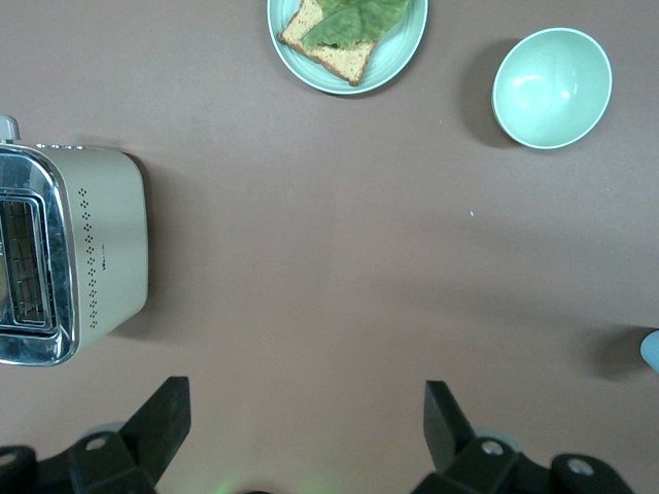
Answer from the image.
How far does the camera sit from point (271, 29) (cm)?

roughly 50.5 cm

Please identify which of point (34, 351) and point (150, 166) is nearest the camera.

point (34, 351)

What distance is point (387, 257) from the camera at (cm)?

roughly 57.9 cm

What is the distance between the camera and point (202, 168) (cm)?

roughly 57.0 cm

